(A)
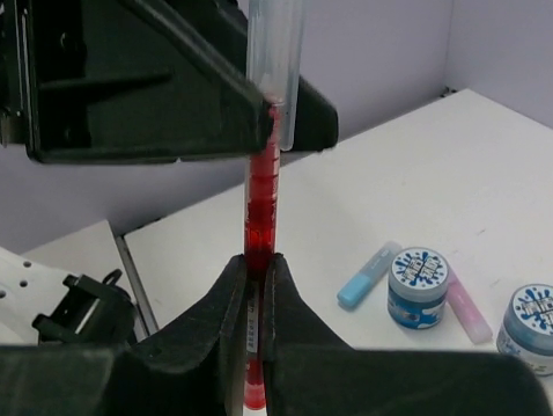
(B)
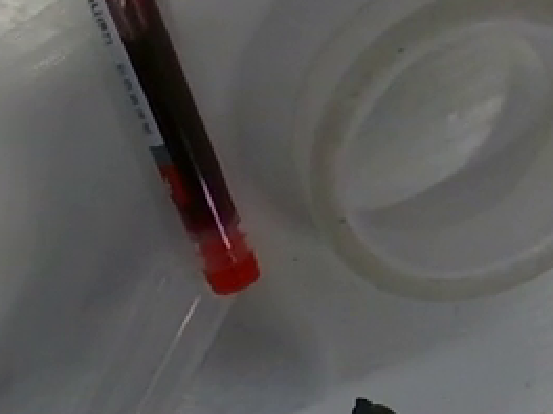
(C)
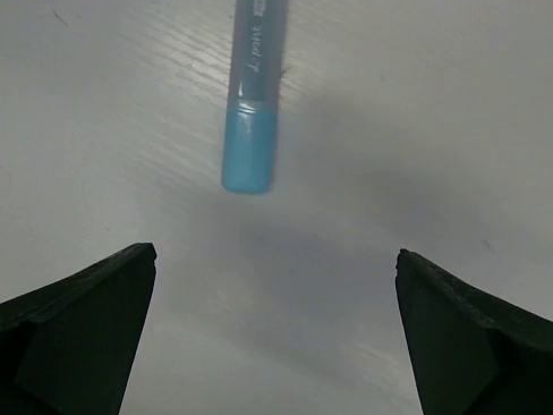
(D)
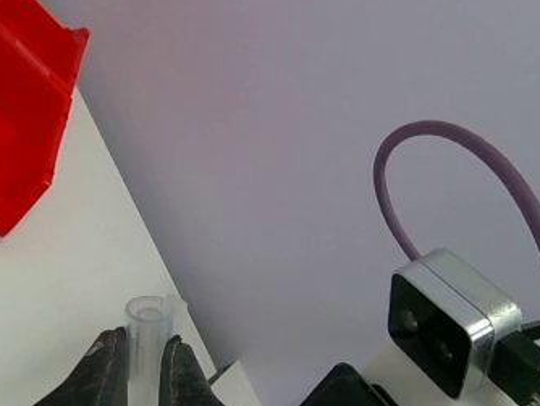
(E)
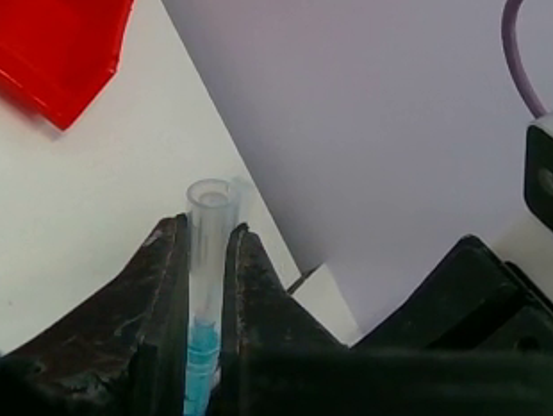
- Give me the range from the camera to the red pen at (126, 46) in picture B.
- 5.1 in.
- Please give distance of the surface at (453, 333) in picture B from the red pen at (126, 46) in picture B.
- 3.2 in.
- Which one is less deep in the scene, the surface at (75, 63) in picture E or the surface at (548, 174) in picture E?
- The surface at (548, 174) in picture E.
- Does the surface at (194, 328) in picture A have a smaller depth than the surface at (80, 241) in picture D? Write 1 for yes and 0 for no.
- 1
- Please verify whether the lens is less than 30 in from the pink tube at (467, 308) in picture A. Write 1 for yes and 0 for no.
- 1
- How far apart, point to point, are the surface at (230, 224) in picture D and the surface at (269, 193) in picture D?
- 2.6 in.
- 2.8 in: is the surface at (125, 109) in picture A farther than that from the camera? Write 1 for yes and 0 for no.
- 1
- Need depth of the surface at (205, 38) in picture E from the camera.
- 34.4 in.
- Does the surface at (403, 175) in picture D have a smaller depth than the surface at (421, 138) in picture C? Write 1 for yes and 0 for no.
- 0
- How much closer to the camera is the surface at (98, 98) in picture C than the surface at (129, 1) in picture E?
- 16.1 in.
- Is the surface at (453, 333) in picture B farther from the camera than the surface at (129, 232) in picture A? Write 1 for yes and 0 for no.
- 0
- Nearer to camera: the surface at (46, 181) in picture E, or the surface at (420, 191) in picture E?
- The surface at (46, 181) in picture E.
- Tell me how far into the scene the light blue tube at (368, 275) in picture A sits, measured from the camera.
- 22.2 in.
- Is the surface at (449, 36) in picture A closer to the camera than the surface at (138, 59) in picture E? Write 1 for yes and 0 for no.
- 0
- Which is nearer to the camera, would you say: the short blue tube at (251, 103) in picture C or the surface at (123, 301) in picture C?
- The surface at (123, 301) in picture C.
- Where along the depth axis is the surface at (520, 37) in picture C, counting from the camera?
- 8.9 in.
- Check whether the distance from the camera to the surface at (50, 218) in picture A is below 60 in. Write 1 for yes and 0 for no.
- 1
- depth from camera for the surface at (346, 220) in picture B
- 5.1 in.
